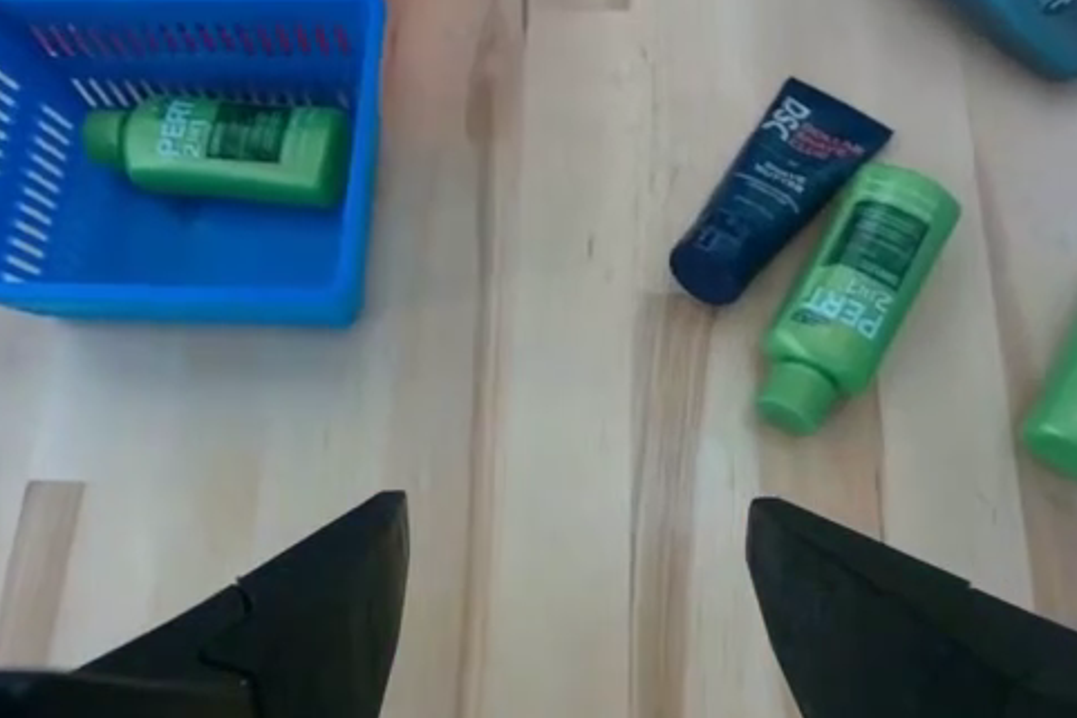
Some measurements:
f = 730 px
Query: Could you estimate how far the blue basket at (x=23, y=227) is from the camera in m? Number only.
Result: 0.27
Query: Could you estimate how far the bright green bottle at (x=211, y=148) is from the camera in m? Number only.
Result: 0.27
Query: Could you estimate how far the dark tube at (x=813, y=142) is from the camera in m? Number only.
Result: 0.27
